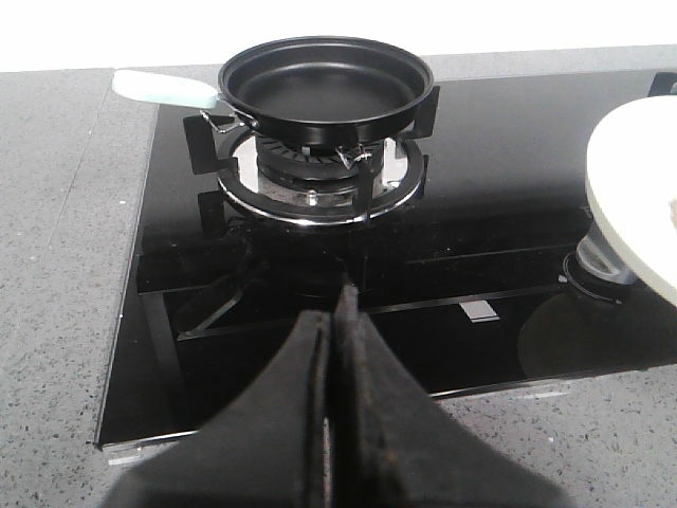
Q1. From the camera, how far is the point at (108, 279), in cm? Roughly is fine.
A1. 35 cm

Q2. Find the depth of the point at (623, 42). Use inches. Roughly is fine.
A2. 30 in

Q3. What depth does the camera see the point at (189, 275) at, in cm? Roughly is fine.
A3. 35 cm

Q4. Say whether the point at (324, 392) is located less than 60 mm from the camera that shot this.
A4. nope

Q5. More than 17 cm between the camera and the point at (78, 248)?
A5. yep

